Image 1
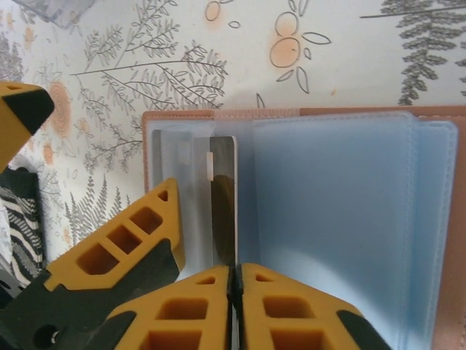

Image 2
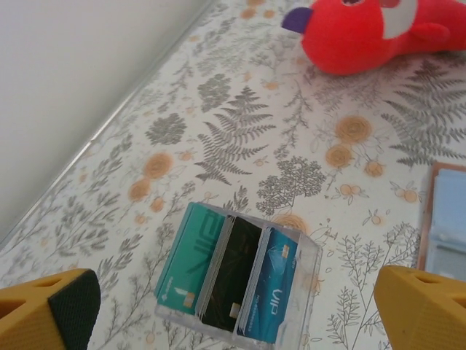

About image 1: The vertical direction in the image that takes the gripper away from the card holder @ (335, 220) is down.
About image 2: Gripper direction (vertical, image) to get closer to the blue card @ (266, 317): down.
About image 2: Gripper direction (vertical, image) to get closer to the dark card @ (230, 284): down.
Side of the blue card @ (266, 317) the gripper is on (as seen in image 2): left
